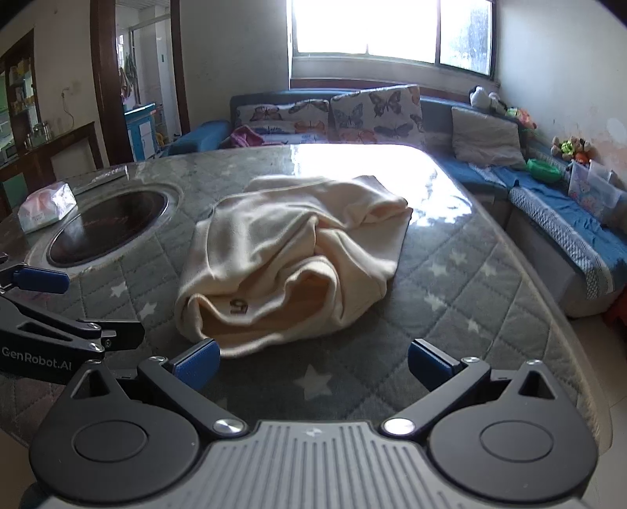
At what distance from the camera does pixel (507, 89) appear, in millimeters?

Estimated at 1956 mm.

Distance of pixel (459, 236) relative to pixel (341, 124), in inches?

Around 64.7 in, point to point.

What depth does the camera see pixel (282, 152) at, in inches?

Roughly 23.3 in from the viewpoint.

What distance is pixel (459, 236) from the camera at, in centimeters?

Around 32.6 cm.

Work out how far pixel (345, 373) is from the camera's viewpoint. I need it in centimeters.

Approximately 19.1 cm.

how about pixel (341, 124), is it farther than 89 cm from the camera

Yes

